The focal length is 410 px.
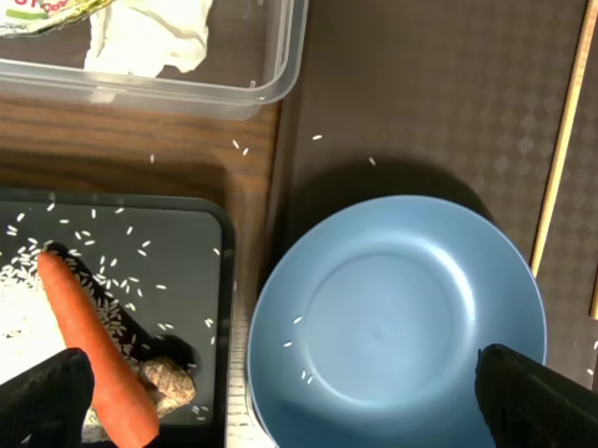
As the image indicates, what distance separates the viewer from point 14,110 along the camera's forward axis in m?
0.26

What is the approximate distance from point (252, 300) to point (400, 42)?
22.0 cm

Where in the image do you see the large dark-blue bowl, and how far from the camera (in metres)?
[394, 325], 0.310 metres

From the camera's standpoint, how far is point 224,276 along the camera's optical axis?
0.953 feet

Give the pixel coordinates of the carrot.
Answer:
(87, 342)

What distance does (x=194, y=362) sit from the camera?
28.9 centimetres

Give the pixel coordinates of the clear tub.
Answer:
(256, 86)

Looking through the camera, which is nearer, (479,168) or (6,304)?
(6,304)

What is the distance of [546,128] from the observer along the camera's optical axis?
0.32 meters

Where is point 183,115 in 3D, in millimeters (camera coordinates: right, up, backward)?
(-81, 77, -281)

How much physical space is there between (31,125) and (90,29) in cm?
7.6

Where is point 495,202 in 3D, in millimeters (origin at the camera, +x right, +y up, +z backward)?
(153, 17, -320)

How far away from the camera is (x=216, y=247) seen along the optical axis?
0.29m

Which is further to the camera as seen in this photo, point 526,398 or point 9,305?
point 9,305

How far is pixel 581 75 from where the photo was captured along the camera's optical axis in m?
0.33

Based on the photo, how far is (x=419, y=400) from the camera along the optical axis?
1.036 ft

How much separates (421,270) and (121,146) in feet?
0.77

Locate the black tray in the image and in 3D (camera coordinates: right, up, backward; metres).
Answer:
[194,237], at (-0.074, -0.009, -0.284)

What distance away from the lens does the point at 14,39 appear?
0.26 m

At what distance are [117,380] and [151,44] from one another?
213mm

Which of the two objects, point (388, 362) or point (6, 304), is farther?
point (388, 362)
